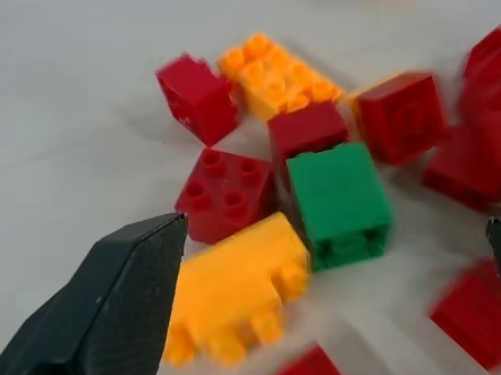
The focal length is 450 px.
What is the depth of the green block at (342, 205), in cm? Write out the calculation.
Physical size: about 4.6 cm
Edges: (325, 151), (359, 259)
Size in pixels = sqrt((359 - 325)^2 + (259 - 151)^2) = 113 px
Distance = focal length * physical size / size in pixels = 450 * 4.6 / 113 = 18.3 cm
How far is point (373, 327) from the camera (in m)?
0.17
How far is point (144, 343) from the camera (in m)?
0.08
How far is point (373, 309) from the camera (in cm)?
16.9
